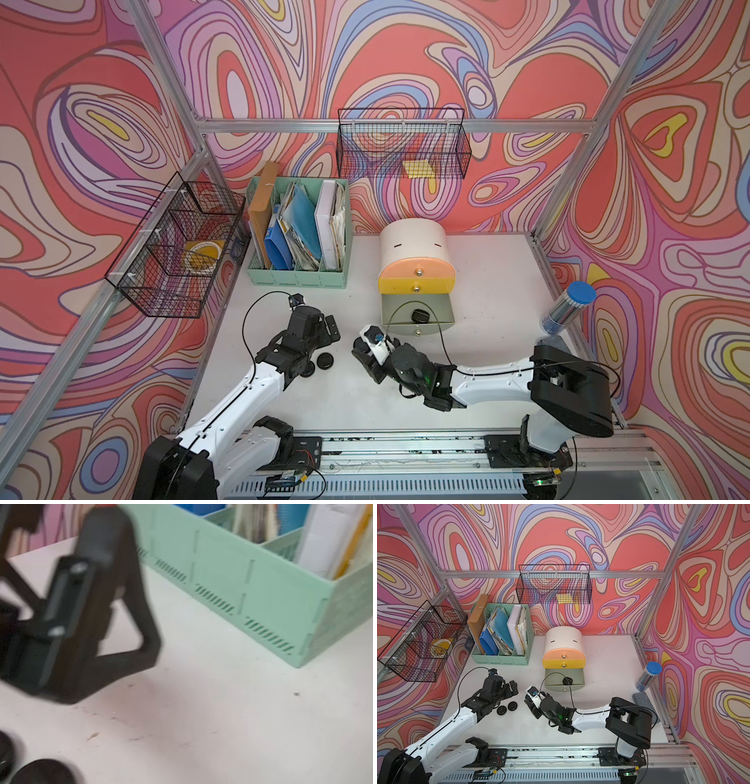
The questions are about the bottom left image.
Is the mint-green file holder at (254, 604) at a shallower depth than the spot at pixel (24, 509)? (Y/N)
N
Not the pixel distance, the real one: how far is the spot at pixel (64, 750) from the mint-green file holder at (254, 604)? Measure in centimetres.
about 24.3 cm
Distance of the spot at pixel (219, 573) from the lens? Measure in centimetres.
about 40.7 cm
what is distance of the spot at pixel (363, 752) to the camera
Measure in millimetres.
about 295 mm
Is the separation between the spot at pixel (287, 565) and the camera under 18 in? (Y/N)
Y
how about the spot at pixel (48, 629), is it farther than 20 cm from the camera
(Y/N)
N
